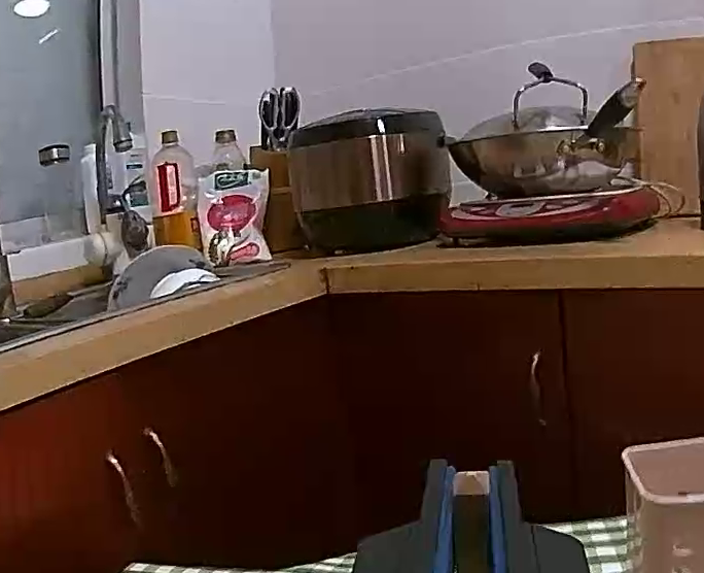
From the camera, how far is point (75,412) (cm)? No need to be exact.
That's 60 centimetres.

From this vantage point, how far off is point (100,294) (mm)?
It's 987 millimetres away.

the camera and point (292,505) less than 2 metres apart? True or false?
True.

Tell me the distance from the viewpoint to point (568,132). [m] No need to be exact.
Around 0.84 metres.

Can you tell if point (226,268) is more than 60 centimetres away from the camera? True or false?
True.

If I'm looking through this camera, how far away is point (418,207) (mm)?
Roughly 1050 millimetres from the viewpoint.

